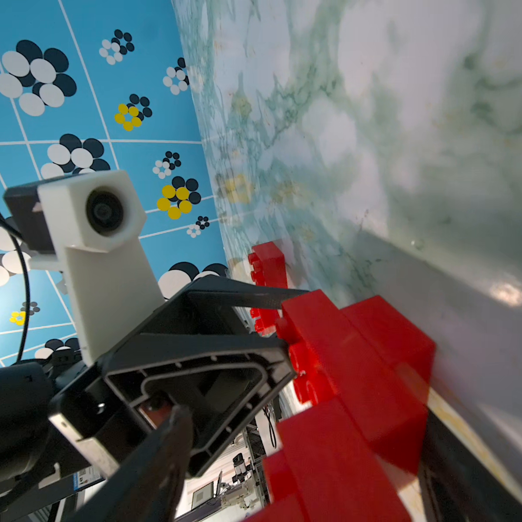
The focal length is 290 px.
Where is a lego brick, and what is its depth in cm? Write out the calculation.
Pixel: (344, 488)
Edges: (297, 492), (375, 456)
Span in the image = sqrt((375 - 297)^2 + (492 - 456)^2) = 86 px
Physical span: about 1.8 cm
Distance from the camera = focal length * physical span / span in the image = 290 * 1.8 / 86 = 6.1 cm
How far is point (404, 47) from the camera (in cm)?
8.0
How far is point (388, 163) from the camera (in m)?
0.096
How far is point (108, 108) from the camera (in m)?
0.539
